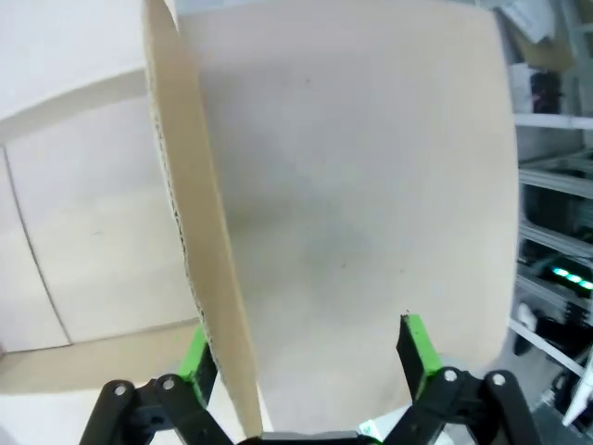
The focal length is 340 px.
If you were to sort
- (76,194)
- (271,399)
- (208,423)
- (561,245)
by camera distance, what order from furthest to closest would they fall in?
(561,245), (271,399), (76,194), (208,423)

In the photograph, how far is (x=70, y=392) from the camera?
0.772 ft

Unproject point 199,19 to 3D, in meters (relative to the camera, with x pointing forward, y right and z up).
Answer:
(0.272, -0.095, 0.205)

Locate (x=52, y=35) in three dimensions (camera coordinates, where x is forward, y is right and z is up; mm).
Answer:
(232, -249, 197)

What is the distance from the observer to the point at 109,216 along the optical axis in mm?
297

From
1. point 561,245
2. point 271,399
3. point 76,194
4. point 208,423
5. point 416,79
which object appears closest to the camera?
point 208,423

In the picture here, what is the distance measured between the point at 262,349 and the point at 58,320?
0.249 metres

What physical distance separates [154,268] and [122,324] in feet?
0.268

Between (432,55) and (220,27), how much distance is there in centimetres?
24.3

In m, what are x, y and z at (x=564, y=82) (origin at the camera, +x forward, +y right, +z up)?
(1.224, 1.401, 0.768)

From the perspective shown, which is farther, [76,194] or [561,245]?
[561,245]

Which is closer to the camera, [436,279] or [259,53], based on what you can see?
[259,53]

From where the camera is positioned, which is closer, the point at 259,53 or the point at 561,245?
the point at 259,53

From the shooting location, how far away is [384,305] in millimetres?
406

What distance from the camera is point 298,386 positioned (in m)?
0.410

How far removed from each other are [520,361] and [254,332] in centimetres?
208.0

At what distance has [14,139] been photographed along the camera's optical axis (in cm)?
24.8

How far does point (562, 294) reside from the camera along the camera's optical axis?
1.176 m

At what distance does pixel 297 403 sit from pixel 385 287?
0.200 meters

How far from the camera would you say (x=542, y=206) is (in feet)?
4.325

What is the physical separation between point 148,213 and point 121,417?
0.848 ft

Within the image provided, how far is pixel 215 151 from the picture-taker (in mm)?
312

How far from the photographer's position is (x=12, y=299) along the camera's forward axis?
0.288 m
